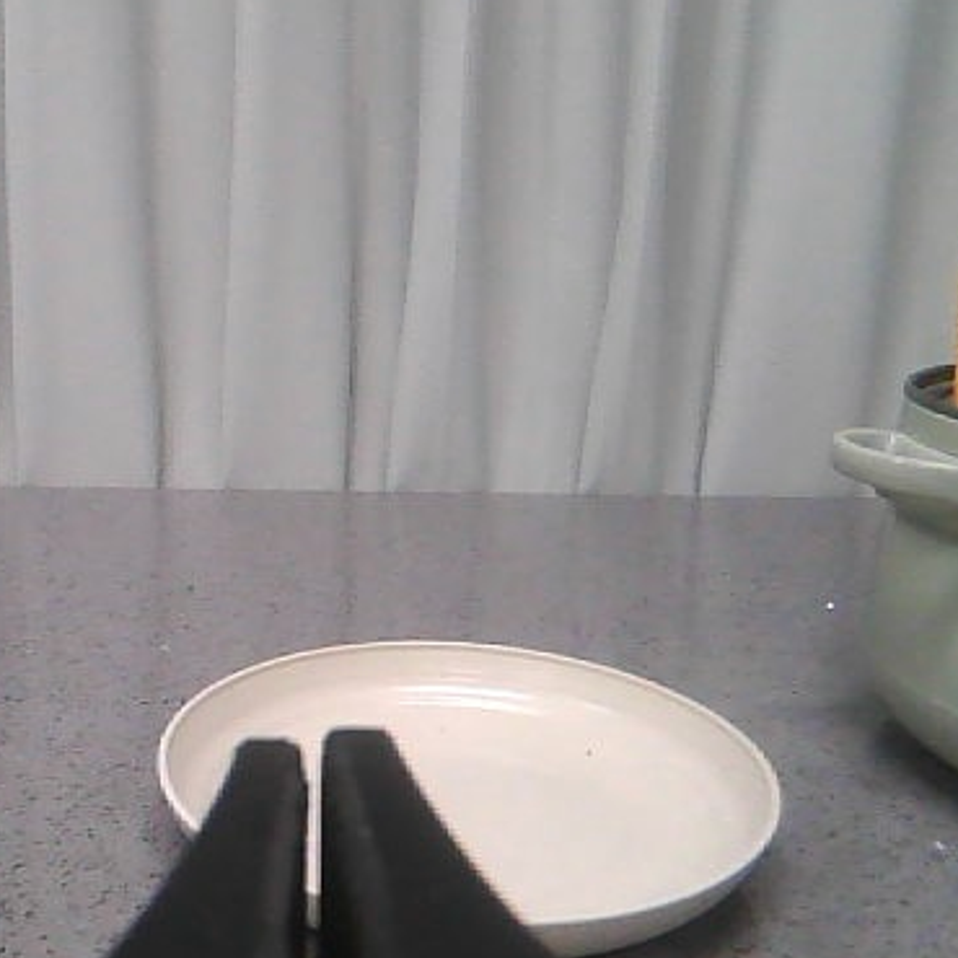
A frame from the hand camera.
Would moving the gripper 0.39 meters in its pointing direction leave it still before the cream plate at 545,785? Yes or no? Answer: no
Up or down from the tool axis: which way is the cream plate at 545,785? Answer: down
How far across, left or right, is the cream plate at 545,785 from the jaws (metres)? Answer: right by 0.083
